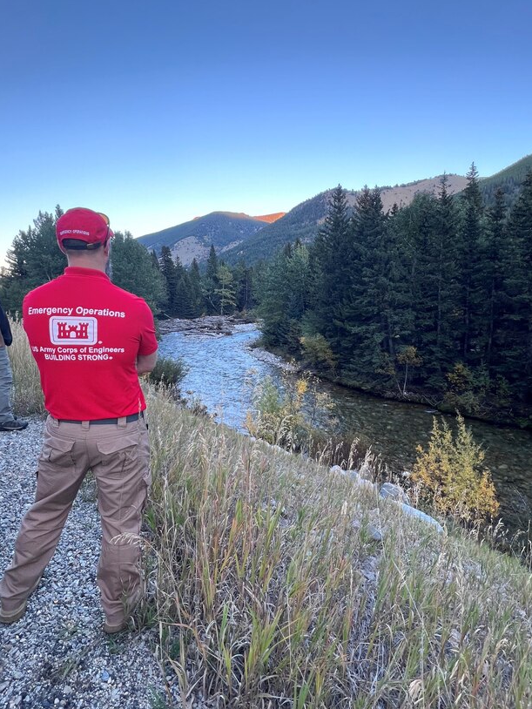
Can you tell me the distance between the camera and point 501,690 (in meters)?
1.56

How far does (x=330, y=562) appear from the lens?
79.3 inches

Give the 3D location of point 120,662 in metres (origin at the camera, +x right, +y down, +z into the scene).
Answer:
(-0.70, 1.48, 1.72)

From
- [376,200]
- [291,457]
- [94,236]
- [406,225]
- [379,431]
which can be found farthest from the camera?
[406,225]

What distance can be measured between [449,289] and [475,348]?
3841 mm

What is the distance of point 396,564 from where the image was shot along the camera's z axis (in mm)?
2138

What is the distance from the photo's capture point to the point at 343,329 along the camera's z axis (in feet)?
83.9

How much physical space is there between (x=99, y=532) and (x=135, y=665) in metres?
1.19

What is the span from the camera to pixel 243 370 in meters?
23.7

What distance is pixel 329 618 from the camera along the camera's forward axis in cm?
169

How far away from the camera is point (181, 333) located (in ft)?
145

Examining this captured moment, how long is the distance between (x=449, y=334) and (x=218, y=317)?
149 feet

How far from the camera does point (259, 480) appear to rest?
3072mm

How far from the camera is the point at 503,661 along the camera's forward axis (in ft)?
5.72

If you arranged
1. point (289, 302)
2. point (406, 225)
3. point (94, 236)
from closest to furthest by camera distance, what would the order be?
point (94, 236) → point (406, 225) → point (289, 302)

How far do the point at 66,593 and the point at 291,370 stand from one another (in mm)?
23794

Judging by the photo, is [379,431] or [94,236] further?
[379,431]

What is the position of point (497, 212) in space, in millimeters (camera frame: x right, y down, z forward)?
(12691, -7807, 19644)

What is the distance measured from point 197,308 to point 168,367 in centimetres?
4919

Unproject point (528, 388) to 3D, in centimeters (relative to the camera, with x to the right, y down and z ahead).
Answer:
(1270, 166, 1736)

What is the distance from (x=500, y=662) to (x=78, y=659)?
2041 millimetres

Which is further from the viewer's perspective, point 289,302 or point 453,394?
point 289,302
